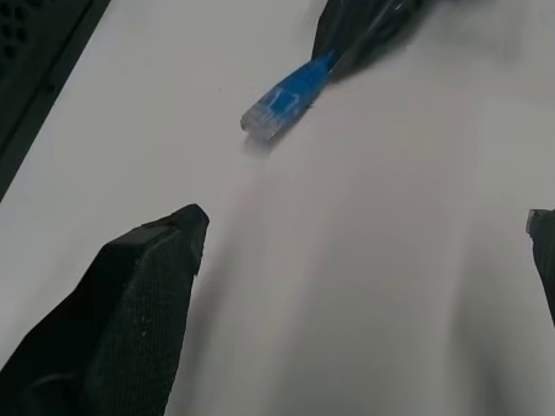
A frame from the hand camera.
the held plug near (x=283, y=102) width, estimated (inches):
0.6
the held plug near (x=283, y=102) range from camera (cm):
17.5
